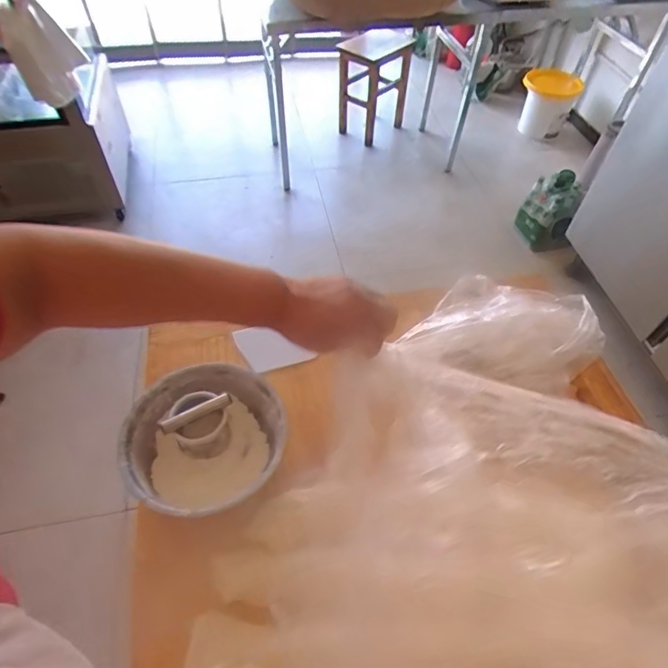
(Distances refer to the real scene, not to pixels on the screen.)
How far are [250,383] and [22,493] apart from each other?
132.0 centimetres

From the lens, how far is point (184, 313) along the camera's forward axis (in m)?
0.411

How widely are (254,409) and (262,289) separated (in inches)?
13.57

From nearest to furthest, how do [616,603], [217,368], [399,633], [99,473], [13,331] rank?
[13,331]
[616,603]
[399,633]
[217,368]
[99,473]

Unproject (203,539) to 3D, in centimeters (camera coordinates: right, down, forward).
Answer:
(-18.1, 28.4, 64.7)

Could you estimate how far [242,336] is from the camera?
89.7 cm

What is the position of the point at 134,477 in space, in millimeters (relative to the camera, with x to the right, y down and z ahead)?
(-254, 182, 595)

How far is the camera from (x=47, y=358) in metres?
1.440

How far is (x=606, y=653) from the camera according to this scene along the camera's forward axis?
48.1 cm

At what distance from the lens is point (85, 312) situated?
371mm

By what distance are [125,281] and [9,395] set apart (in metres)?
1.345

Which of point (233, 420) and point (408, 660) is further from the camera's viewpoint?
point (233, 420)

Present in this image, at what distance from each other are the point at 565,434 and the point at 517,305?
44.1 centimetres

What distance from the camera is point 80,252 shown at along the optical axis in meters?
0.356

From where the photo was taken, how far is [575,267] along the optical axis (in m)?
2.128

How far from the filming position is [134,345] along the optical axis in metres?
1.377

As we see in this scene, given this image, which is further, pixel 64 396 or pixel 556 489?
pixel 64 396

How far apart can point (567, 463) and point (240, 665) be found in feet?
1.387

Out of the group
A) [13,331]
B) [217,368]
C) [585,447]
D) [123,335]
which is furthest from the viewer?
[123,335]

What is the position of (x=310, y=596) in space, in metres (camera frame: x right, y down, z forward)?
(-0.029, 0.327, 0.584)

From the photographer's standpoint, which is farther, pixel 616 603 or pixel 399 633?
pixel 399 633

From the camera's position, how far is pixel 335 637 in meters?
0.552

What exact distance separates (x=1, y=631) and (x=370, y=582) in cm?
43.6
